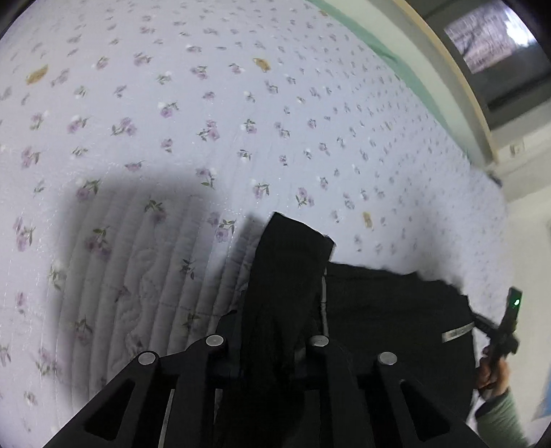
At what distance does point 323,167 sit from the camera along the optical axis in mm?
192

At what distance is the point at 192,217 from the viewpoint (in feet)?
0.394

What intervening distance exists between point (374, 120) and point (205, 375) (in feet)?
1.152

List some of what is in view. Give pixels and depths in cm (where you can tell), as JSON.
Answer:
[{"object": "grey-green sleeve", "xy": [504, 426]}, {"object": "wide bed", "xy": [236, 100], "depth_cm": 15.6}, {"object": "small green light", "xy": [516, 302]}]

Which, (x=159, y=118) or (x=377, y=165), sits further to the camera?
(x=377, y=165)

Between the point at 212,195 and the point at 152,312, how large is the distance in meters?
0.075

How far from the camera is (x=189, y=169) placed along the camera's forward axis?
125 mm

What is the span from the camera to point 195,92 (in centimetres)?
13.7

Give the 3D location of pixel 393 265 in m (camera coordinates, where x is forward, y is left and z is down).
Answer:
(0.224, -0.133, 0.045)

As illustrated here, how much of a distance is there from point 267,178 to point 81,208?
0.121 m

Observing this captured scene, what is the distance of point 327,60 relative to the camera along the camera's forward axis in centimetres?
26.5

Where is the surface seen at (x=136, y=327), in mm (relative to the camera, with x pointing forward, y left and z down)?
(89, 71, 52)

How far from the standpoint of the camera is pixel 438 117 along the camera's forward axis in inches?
19.77

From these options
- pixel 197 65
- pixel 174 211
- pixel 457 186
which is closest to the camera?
pixel 174 211

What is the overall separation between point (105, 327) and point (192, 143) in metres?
0.119

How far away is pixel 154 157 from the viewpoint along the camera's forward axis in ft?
0.372

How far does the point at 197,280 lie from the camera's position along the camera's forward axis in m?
0.113

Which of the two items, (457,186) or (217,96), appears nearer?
(217,96)
